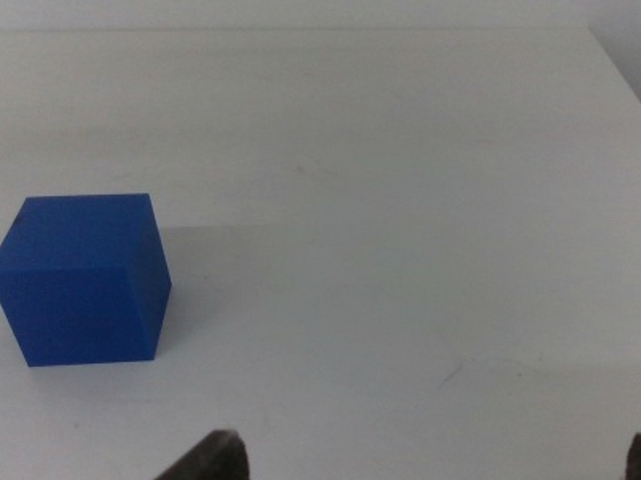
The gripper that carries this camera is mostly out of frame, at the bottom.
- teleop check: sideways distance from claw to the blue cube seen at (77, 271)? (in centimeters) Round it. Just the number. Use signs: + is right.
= -13
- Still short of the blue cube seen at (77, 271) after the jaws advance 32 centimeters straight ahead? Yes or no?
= No
